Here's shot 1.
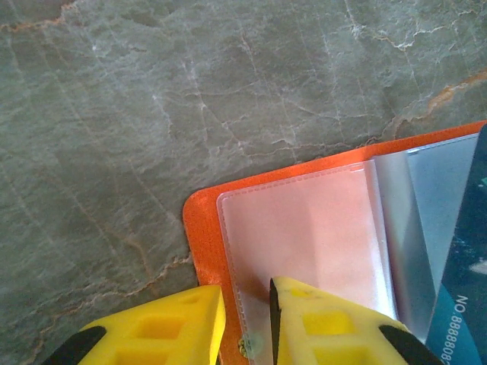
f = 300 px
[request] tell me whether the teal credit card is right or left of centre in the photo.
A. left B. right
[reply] B. right
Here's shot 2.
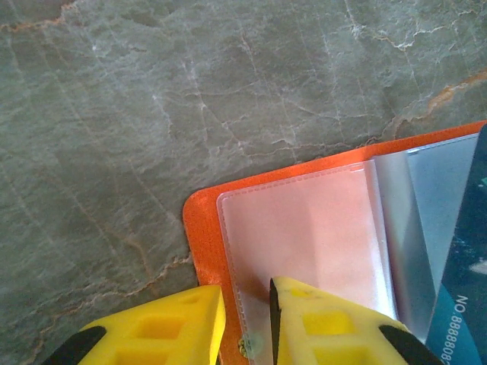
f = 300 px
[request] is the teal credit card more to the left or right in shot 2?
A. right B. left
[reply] A. right
